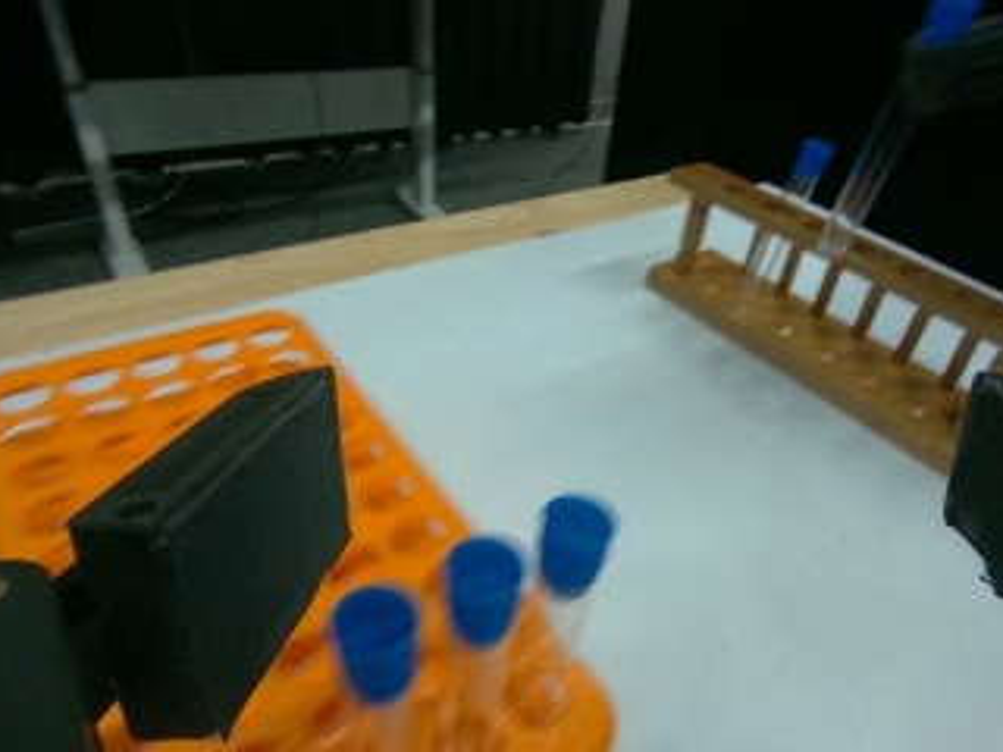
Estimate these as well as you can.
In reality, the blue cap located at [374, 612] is 1.3 cm wide.
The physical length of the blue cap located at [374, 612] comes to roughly 2.1 cm.
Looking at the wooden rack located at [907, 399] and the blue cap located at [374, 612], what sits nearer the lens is the blue cap.
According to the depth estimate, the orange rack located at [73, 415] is 24.9 cm from the camera.
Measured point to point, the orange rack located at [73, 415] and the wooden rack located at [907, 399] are 39.7 cm apart.
